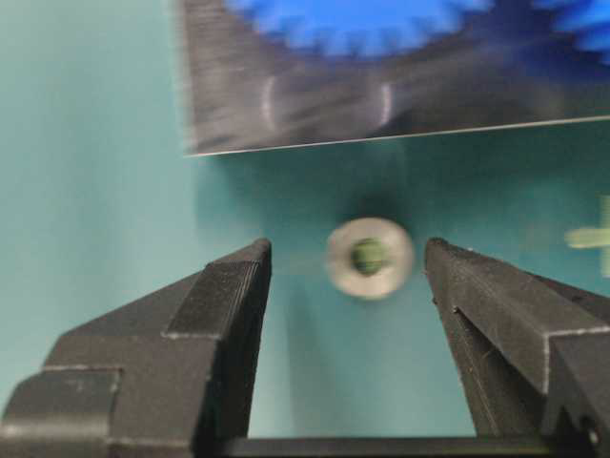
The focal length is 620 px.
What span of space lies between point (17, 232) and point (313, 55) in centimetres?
10.3

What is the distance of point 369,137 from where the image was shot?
0.162m

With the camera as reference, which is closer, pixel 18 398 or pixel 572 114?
pixel 18 398

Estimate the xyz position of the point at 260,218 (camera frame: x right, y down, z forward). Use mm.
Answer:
(-12, -7, 191)

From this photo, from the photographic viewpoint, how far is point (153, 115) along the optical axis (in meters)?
0.180

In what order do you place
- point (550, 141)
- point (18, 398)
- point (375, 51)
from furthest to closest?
1. point (550, 141)
2. point (375, 51)
3. point (18, 398)

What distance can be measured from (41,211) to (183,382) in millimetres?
125

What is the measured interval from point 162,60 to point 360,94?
0.058m

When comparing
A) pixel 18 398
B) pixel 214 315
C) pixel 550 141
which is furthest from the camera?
pixel 550 141

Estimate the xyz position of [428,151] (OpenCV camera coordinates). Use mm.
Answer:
(38, -26, 185)

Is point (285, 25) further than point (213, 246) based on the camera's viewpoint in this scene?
No

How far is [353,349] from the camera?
0.659ft

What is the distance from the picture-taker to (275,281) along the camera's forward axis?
19.6 centimetres

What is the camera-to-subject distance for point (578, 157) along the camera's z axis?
18.4 centimetres

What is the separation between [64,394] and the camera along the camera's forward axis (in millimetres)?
77

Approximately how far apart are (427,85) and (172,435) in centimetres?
11.8

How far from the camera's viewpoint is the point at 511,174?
18.6cm

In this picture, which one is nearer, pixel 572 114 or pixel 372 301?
pixel 572 114

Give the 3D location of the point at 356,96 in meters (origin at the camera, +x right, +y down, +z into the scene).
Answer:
(0.015, -0.037, 0.160)

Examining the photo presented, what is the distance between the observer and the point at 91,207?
0.186 metres

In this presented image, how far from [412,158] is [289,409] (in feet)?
0.300

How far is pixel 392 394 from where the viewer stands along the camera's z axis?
204mm

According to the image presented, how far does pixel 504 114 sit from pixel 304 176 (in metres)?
0.060
